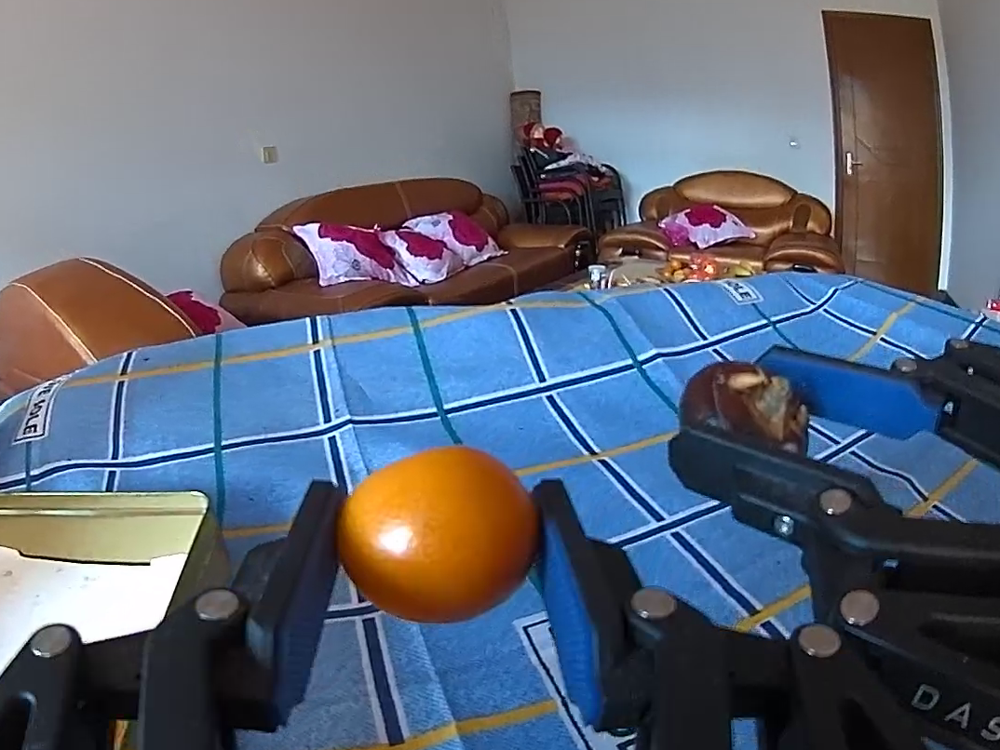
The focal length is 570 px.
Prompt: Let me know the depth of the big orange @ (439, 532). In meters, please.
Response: It's 0.094 meters away.

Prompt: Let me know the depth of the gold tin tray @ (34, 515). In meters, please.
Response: It's 0.239 meters away.

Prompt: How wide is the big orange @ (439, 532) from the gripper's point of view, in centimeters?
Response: Roughly 3.6 centimeters.

